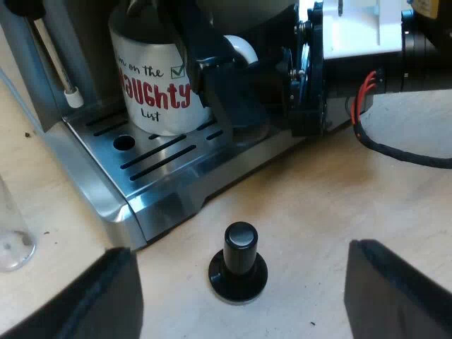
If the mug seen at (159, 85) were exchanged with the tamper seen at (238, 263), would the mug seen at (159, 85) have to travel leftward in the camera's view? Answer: no
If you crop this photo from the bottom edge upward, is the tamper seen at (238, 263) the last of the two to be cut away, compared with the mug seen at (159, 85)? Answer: no
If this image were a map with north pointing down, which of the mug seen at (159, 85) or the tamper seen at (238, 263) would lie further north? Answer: the tamper
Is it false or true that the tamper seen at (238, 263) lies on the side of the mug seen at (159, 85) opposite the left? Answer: true
